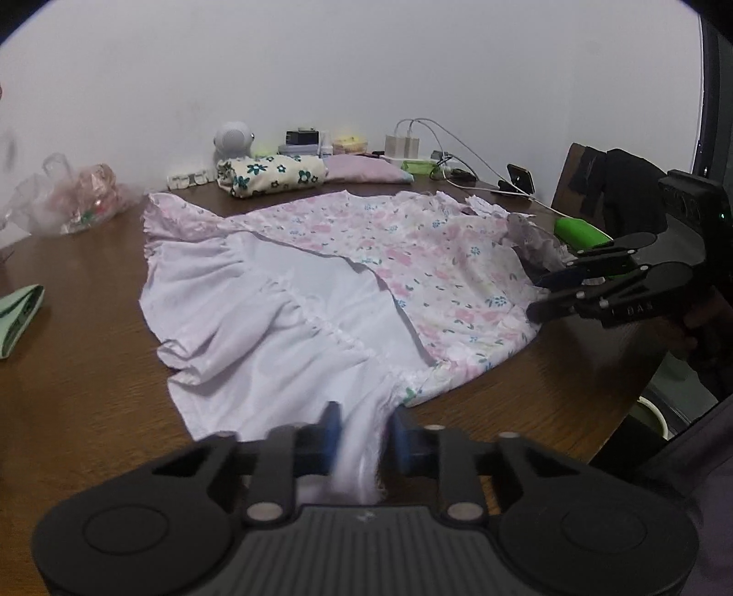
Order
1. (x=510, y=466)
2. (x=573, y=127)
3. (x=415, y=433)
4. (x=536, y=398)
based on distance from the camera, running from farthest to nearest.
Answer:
(x=573, y=127)
(x=536, y=398)
(x=415, y=433)
(x=510, y=466)

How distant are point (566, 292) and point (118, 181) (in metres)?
0.814

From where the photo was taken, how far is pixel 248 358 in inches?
7.32

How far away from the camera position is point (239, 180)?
1.529ft

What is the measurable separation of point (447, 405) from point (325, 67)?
0.803m

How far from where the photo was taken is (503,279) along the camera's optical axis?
283 millimetres

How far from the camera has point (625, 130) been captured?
2.619 feet

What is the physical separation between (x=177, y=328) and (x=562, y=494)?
229 millimetres

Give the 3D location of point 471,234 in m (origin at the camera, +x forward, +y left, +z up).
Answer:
(0.317, -0.100, 0.097)

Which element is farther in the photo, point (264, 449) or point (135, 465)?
point (135, 465)

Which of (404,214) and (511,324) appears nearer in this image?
(511,324)

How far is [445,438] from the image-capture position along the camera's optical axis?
98 mm

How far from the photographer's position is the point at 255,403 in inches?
6.40

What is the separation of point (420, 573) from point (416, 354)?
0.563ft

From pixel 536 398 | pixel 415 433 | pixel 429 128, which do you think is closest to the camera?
pixel 415 433

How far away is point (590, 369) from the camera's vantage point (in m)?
0.222

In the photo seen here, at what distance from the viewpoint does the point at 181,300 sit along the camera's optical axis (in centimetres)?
22.7

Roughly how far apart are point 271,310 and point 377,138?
2.506 feet

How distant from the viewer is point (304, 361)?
0.186 metres

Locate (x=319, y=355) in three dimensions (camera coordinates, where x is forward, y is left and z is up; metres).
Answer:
(0.191, 0.028, -0.013)

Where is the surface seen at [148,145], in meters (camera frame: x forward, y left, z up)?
(0.533, 0.470, 0.398)

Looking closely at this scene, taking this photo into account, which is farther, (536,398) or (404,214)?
(404,214)

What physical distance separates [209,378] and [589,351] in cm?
27.7
